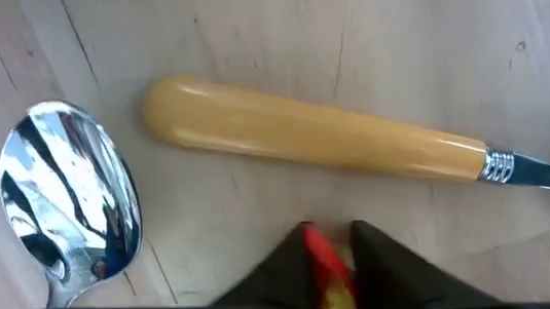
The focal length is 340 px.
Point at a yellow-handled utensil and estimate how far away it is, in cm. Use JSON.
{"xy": [320, 131], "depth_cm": 9.3}
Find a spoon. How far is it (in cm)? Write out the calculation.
Location: (71, 220)
Opposite edges: (10, 224), (129, 169)
Apparent span = √((129 - 10)² + (224 - 169)²) = 131 px
Physical span ≈ 3.5 cm
Distance = focal length · physical span / apparent span = 340 · 3.5 / 131 = 9.1 cm
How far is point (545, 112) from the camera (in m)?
0.100
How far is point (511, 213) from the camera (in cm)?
10.8
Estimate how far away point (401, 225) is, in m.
0.109
